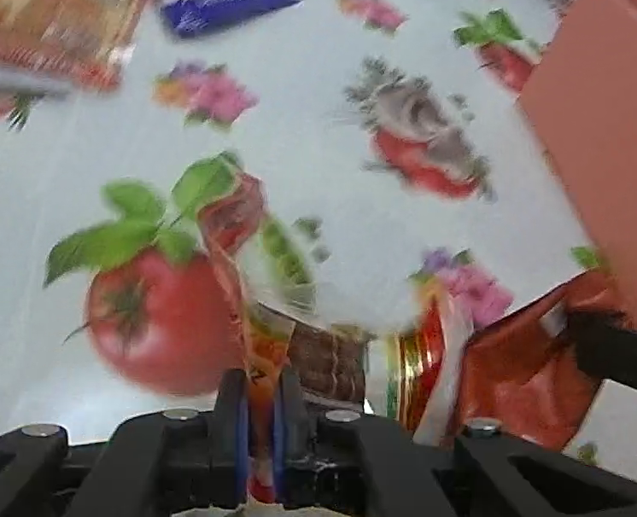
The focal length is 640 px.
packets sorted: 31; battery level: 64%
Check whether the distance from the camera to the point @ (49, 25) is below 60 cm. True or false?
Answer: True
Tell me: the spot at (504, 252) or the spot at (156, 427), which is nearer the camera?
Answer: The spot at (156, 427)
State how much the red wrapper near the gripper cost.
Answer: The photo doesn't show what the wrapper cost, so I can't tell.
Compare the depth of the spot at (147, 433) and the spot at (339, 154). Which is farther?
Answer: The spot at (339, 154)
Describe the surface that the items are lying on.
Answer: They are on a white surface, apparently a tablecloth, printed with vegetables and flowers.
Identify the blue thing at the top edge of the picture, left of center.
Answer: It looks like part of a shiny blue packet or wrapper.
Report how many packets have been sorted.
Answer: 31 packets have been sorted.
